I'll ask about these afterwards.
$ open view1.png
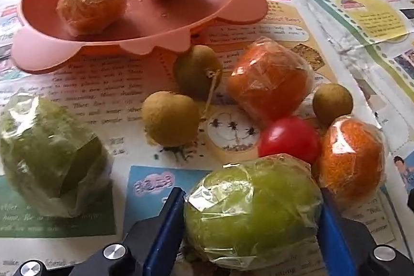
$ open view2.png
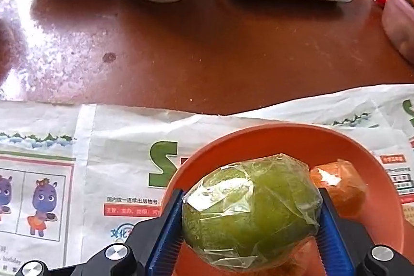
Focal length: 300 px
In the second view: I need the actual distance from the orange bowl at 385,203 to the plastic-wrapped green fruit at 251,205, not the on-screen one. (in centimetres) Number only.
13.8
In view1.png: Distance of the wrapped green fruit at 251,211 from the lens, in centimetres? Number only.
9.4
